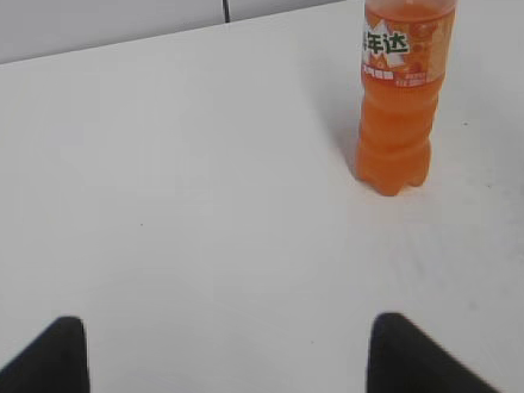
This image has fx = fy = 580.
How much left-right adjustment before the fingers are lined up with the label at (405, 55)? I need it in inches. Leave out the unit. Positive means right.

4.9

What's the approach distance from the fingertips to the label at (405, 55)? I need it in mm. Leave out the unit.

301

